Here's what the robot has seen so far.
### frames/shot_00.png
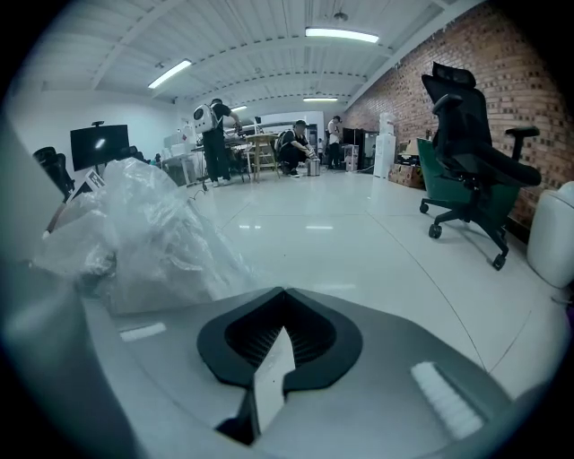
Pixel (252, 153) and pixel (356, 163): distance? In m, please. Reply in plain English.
The vector from pixel (252, 153) to pixel (356, 163) has a length of 3.52 m.
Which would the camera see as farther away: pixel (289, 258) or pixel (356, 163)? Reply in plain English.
Of pixel (289, 258) and pixel (356, 163), the camera is farther from pixel (356, 163).
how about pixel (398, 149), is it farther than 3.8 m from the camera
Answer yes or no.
no
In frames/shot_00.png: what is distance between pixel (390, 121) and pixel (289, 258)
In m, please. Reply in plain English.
As the crow flies, pixel (390, 121) to pixel (289, 258) is 3.10 m.
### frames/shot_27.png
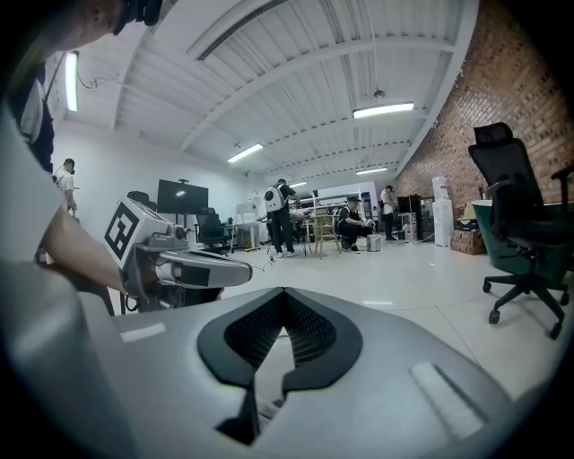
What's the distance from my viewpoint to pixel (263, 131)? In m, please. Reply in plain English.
Along the camera's viewing axis, pixel (263, 131) is 2.88 m out.
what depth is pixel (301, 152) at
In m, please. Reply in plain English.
From the lens, pixel (301, 152) is about 3.96 m away.
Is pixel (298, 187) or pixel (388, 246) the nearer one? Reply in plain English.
Comparing pixel (298, 187) and pixel (388, 246), the smaller distance from the camera belongs to pixel (388, 246).
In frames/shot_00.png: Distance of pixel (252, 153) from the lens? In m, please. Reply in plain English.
Pixel (252, 153) appears at a camera distance of 4.53 m.
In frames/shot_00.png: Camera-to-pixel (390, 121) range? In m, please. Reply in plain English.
The camera is separated from pixel (390, 121) by 1.78 m.
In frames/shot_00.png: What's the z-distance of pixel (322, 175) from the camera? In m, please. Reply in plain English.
The depth of pixel (322, 175) is 2.54 m.
